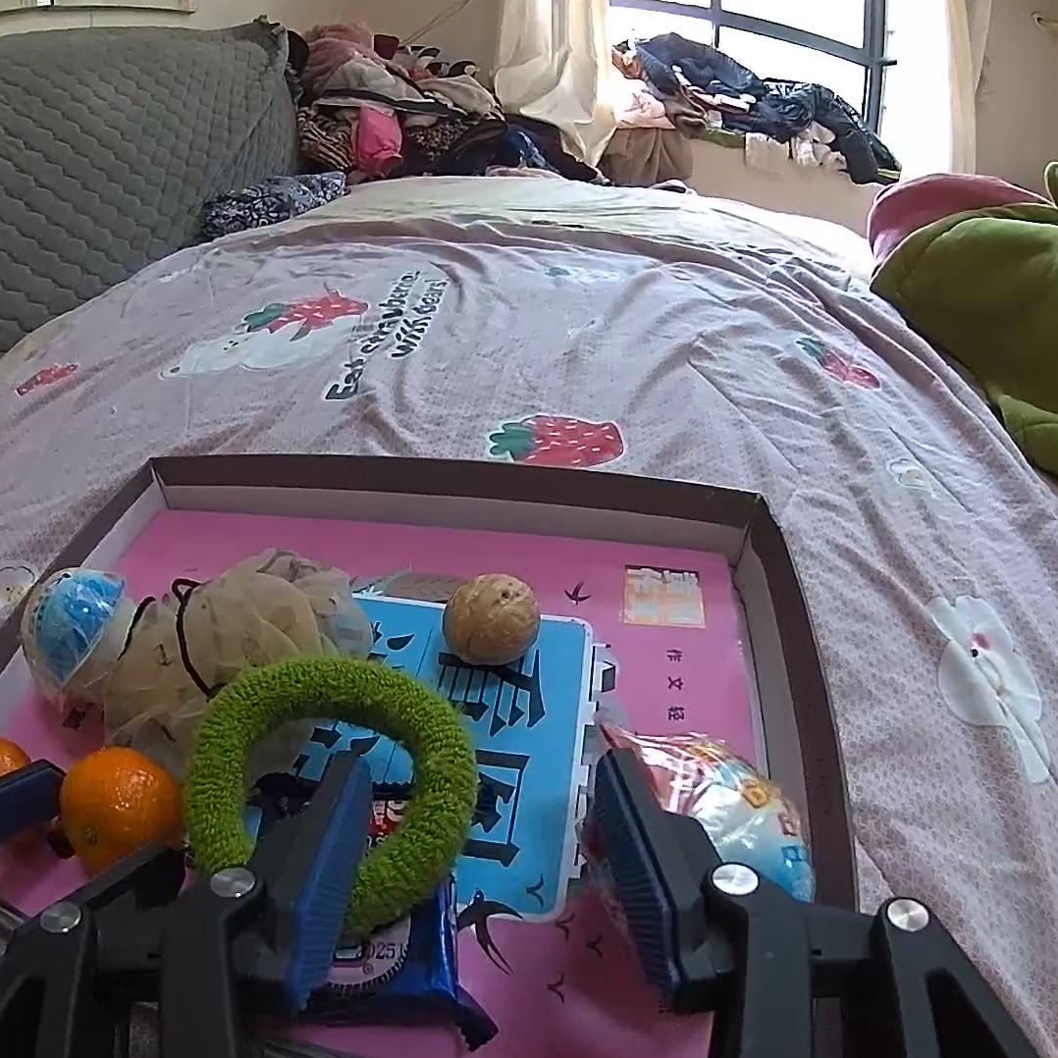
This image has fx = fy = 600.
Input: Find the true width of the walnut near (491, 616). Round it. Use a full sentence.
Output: To fit around the walnut near (491, 616), the fingers should spread 3 cm.
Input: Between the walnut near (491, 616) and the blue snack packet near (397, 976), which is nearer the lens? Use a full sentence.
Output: Weighing the blue snack packet near (397, 976) against the walnut near (491, 616) for camera distance, the nearer is the blue snack packet.
